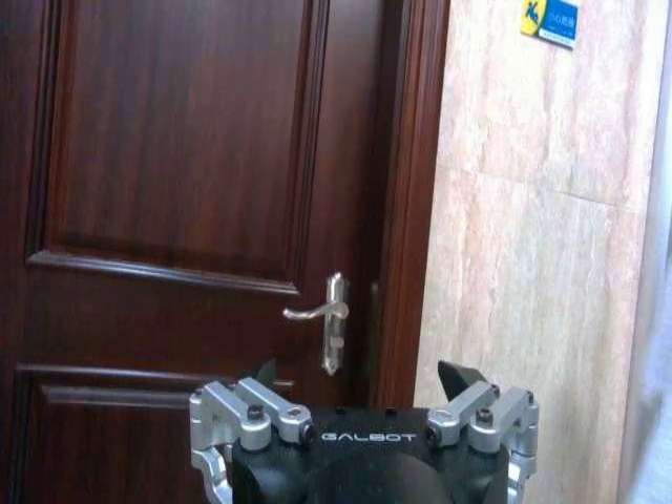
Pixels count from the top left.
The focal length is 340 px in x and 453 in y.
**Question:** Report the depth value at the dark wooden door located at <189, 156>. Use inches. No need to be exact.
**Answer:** Depth: 23 in.

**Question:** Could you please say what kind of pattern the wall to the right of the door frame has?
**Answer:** Streaky, marble-like veining

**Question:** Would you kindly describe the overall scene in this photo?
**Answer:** A closed reddish-brown wooden door with a silver lever handle fills the left side of the view. To its right is a beige stone-look wall with a small sign near the top. A black and silver robot gripper is visible at the bottom.

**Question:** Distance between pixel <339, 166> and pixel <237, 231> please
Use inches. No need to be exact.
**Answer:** 8 in

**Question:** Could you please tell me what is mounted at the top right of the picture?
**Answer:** A small blue and yellow sign

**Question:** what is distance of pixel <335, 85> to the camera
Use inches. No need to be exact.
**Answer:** 25 in or so.

